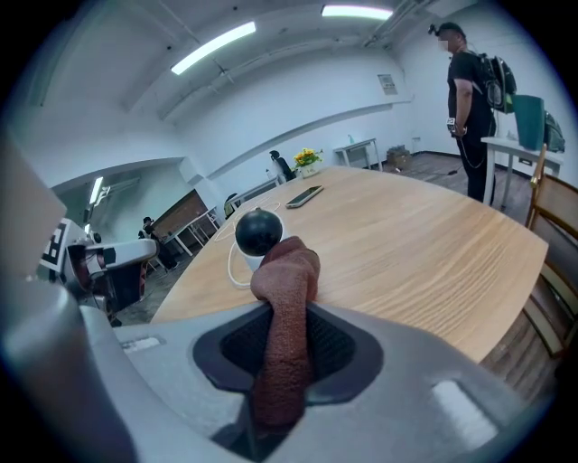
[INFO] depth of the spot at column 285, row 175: 2.53 meters
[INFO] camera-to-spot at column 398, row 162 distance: 2.50 meters
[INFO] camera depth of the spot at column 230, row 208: 2.97 meters
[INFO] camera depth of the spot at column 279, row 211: 0.50 meters
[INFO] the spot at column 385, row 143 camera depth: 2.58 meters
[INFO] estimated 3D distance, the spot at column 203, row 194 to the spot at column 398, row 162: 4.75 meters
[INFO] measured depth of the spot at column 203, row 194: 2.96 meters
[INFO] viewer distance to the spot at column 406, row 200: 0.23 meters
